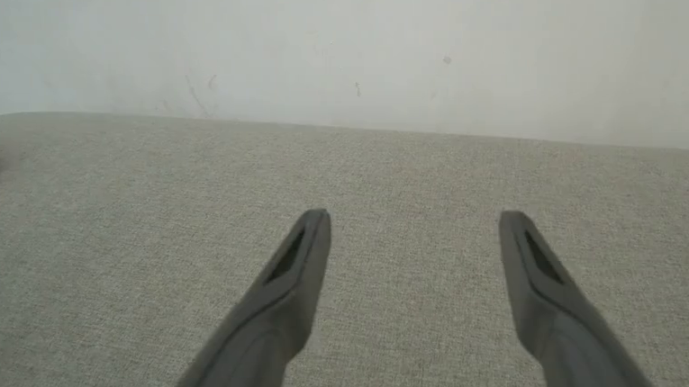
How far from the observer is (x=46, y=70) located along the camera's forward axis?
0.782 metres

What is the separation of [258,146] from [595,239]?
1.066ft

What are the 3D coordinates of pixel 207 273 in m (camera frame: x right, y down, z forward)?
(-0.088, 0.051, 0.311)

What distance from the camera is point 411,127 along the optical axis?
0.619 metres

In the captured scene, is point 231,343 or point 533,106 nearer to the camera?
point 231,343

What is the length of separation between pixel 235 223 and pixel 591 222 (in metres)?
0.267

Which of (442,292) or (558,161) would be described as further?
(558,161)

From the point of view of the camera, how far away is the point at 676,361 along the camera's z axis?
21.7 centimetres

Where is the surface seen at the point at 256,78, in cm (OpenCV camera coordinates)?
(-12.5, -16.5, 65.7)

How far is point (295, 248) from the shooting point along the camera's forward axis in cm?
9.8

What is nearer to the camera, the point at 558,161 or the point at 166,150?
the point at 558,161

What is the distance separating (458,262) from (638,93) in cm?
37.9

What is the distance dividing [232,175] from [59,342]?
0.580 feet

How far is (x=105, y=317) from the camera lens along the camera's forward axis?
0.967 ft

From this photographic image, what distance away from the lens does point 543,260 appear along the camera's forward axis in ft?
0.286

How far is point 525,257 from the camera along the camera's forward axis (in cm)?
8.7

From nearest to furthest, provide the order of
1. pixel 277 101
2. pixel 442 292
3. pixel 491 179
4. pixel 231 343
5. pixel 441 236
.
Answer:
pixel 231 343
pixel 442 292
pixel 441 236
pixel 491 179
pixel 277 101

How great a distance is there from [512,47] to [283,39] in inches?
11.87

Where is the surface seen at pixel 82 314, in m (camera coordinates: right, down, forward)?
(-0.157, 0.073, 0.299)

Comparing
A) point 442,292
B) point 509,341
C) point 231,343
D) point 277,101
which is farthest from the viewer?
point 277,101

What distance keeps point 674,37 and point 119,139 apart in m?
0.623

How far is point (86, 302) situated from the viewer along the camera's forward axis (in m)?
0.305

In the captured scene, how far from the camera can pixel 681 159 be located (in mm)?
381
